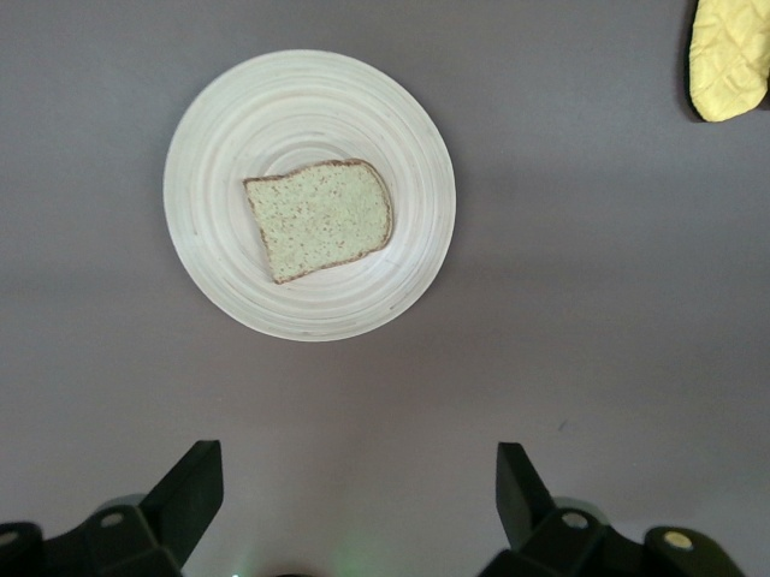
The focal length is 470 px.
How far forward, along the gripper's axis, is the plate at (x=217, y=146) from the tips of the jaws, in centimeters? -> 33.0 centimeters
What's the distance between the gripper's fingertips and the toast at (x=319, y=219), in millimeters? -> 376 millimeters
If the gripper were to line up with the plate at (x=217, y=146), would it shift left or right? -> Left
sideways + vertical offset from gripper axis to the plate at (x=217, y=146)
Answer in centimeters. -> Left: 16.7 centimeters and up: 18.6 centimeters
